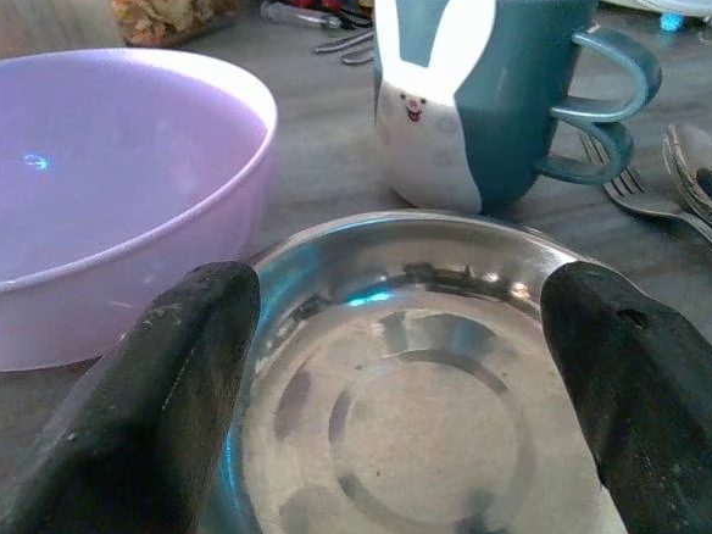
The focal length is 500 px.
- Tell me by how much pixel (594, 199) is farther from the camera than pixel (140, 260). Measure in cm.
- 11 centimetres.
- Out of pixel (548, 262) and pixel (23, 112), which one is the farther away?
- Pixel (23, 112).
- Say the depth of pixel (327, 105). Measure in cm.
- 30 centimetres.
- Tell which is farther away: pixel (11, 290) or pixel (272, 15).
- Pixel (272, 15).
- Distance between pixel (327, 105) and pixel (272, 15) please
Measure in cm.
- 18 centimetres.
